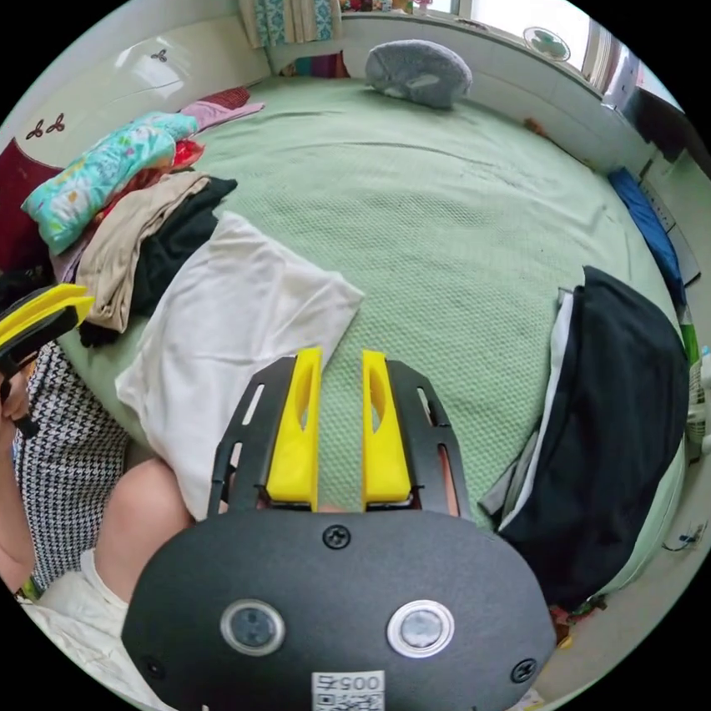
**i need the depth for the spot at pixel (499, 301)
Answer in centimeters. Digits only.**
29.0

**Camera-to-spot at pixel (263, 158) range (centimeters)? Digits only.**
41.9

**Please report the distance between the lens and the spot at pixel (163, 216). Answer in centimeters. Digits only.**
29.2

